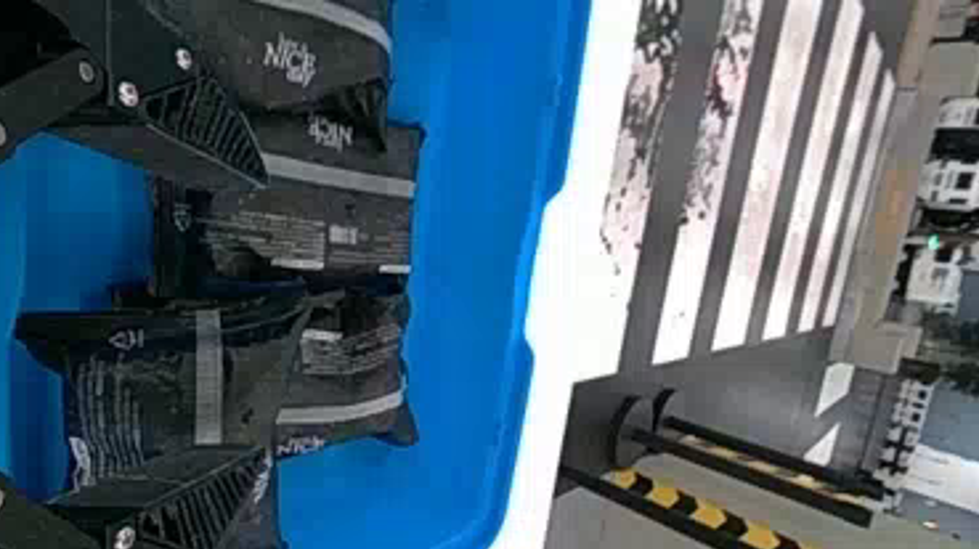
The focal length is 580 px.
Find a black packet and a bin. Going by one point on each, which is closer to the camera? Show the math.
Black packet: at (327, 221), depth ≈ 25.0 cm
Bin: at (393, 510), depth ≈ 31.6 cm
Compare the depths: 25.0 < 31.6
Closer to the camera: black packet
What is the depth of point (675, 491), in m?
2.365
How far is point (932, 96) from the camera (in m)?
5.207
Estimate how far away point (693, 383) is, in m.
2.976
